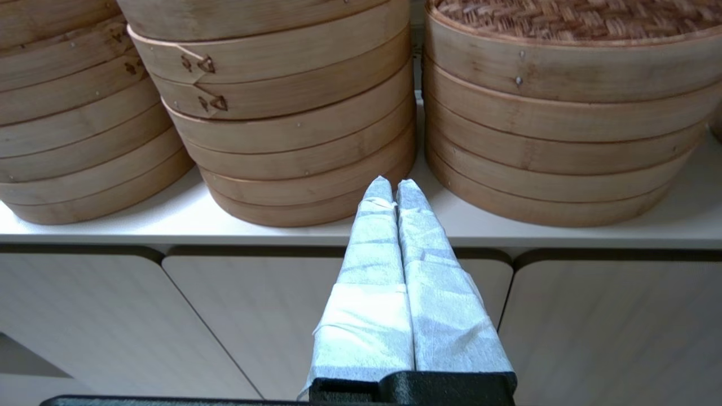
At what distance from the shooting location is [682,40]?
24.5cm

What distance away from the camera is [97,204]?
1.458 ft

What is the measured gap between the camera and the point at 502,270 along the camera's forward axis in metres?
0.39

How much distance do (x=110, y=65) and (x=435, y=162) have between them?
36.2 cm

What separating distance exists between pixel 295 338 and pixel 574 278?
401mm

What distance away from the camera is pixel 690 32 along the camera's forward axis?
0.812ft

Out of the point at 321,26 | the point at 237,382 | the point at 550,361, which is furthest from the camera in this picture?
the point at 237,382

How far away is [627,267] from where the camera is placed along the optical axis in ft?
1.20

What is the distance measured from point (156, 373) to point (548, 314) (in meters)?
0.79

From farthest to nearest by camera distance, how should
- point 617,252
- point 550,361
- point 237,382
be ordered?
point 237,382, point 550,361, point 617,252

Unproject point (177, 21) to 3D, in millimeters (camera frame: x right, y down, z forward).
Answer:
(-134, -137, 266)

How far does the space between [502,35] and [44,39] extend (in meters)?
0.40

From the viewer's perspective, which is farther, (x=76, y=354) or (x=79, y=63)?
(x=76, y=354)

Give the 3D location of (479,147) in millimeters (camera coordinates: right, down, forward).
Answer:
(109, -56, 338)

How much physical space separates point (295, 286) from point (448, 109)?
28.1 cm

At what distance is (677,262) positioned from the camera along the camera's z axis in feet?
1.15

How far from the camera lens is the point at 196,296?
51.7 centimetres

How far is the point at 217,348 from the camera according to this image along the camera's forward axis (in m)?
0.65

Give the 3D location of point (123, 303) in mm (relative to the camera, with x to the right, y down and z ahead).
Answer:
(-367, 147, 561)

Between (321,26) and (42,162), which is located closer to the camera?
(321,26)

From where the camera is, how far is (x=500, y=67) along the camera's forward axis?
284 mm

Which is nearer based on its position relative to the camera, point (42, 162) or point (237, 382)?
point (42, 162)

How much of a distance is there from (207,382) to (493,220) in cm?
72.9
